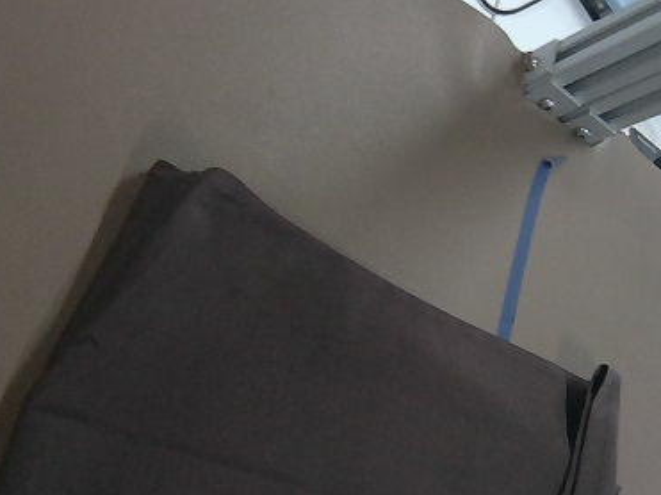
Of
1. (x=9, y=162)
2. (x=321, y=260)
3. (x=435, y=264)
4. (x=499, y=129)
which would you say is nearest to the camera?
(x=9, y=162)

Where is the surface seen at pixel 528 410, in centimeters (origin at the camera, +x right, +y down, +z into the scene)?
(10.6, 8.7, 43.8)

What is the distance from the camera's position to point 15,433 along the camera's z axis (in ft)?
0.984

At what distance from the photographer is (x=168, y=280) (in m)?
0.342

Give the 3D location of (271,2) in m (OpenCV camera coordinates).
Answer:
(-0.028, -0.118, 0.403)

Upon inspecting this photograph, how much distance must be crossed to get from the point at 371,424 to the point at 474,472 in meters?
0.066

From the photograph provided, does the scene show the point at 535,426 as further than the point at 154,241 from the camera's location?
Yes

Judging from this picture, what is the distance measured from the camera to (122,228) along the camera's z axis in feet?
1.111

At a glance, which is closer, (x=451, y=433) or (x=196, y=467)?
(x=196, y=467)

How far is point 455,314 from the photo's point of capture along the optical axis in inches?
16.75

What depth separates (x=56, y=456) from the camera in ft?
0.999

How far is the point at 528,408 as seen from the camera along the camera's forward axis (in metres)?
0.438

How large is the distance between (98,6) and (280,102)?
0.089 m

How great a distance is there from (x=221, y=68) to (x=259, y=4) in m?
0.042

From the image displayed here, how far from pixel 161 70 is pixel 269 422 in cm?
15.8

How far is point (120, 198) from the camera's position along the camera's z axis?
34.2cm

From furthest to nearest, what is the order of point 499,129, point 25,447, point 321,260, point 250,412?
point 499,129 > point 321,260 > point 250,412 > point 25,447

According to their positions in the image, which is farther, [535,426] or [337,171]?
[535,426]

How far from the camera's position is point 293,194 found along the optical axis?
38.7cm

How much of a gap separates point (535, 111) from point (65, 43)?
0.274m

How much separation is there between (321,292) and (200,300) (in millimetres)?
60

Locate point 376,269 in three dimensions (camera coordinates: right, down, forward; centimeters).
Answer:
(2.3, 1.1, 40.4)

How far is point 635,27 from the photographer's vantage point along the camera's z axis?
418 millimetres
